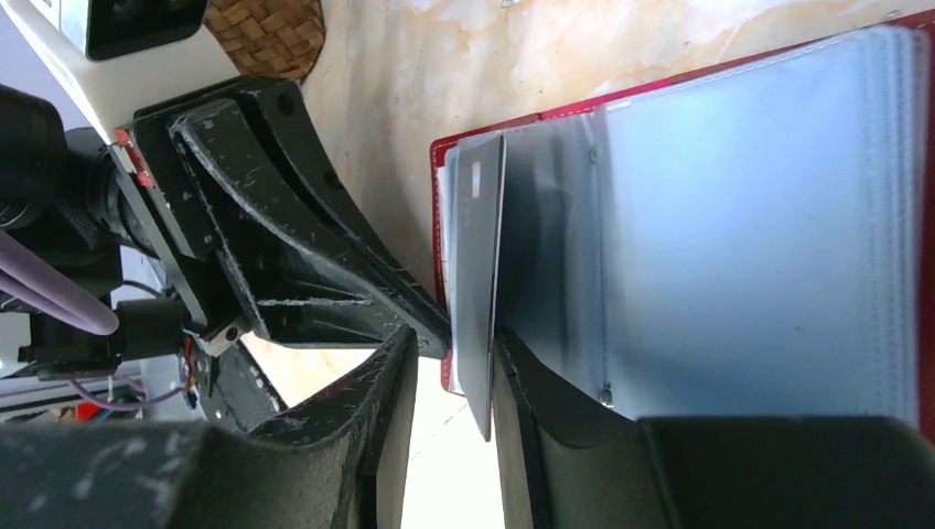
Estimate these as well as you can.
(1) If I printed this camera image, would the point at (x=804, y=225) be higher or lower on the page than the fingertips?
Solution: higher
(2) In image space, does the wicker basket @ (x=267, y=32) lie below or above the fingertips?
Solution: above
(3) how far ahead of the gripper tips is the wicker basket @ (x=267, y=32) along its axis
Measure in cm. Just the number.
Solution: 17.6
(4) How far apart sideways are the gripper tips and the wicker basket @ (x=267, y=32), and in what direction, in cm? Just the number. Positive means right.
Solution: -10.1
